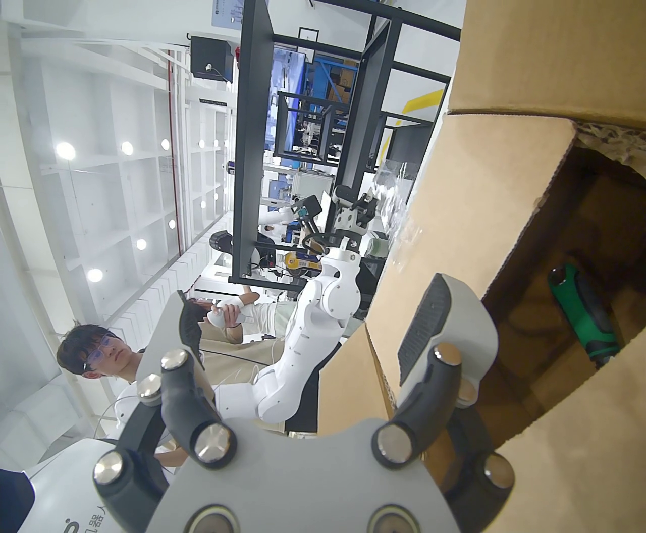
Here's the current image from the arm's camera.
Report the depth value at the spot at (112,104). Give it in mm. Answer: It's 3748 millimetres away.
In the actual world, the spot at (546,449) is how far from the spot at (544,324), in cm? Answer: Roughly 20.0 centimetres.
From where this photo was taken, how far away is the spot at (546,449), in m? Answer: I'd say 0.091 metres.
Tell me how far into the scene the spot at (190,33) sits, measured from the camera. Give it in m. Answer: Close to 2.630 metres.
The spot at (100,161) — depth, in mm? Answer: About 3742 millimetres.
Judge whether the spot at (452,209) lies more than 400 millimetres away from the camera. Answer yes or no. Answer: no
